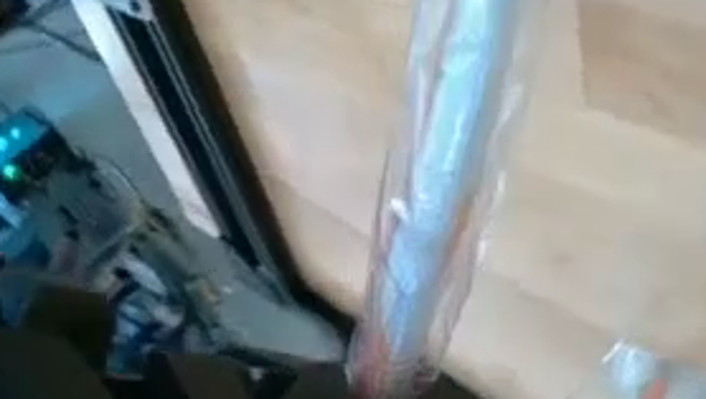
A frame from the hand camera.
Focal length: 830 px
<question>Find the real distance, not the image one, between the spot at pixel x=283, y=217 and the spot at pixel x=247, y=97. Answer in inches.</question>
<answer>5.3 inches</answer>
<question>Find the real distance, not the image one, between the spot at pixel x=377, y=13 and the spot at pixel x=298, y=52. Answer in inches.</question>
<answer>3.4 inches</answer>
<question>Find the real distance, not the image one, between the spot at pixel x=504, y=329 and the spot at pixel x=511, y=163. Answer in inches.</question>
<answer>6.0 inches</answer>
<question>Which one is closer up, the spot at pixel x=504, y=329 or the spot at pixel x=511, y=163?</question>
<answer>the spot at pixel x=511, y=163</answer>
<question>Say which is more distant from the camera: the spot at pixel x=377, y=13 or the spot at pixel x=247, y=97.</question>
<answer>the spot at pixel x=247, y=97</answer>
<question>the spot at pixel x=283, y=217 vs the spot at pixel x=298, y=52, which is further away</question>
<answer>the spot at pixel x=283, y=217</answer>
